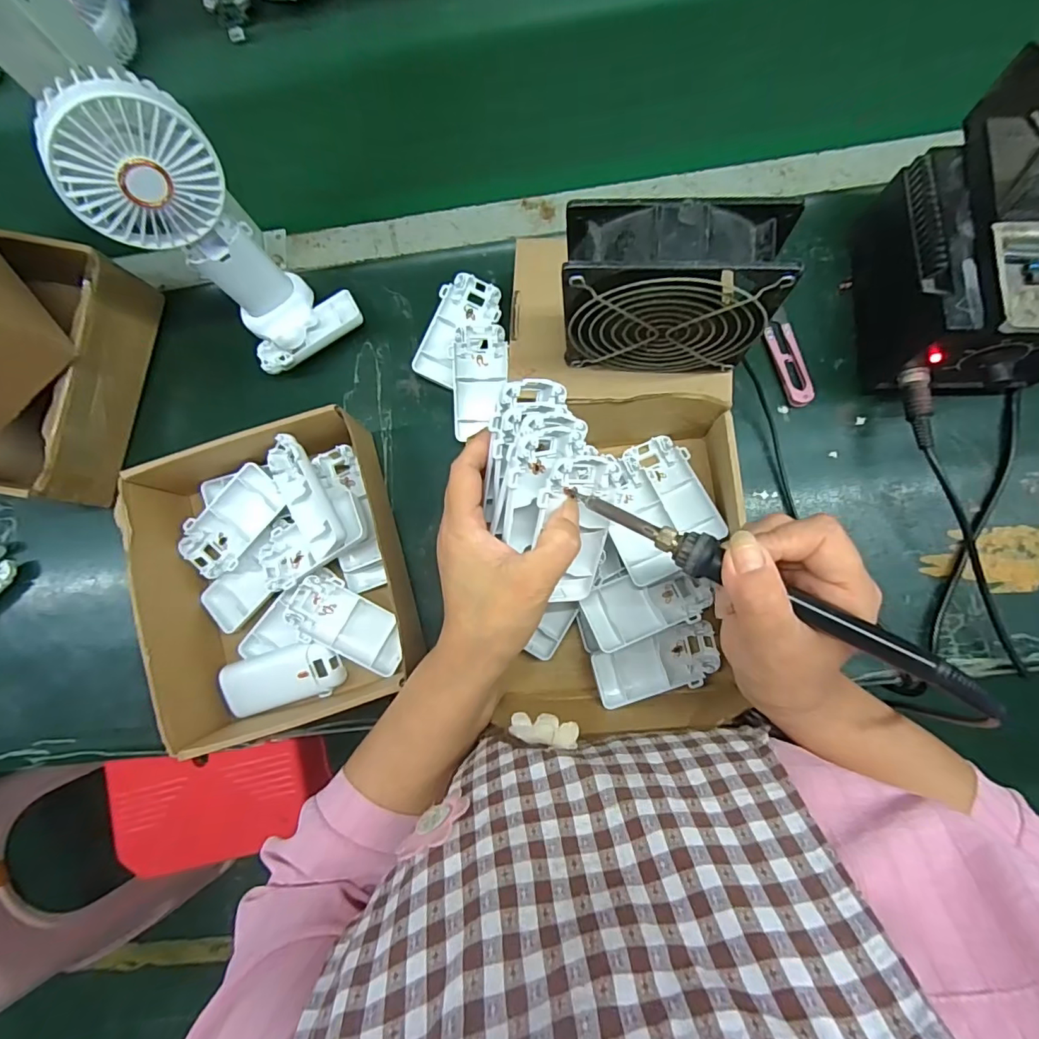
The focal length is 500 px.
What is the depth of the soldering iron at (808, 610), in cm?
24.8
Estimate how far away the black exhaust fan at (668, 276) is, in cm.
31.0
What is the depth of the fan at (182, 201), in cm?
35.8
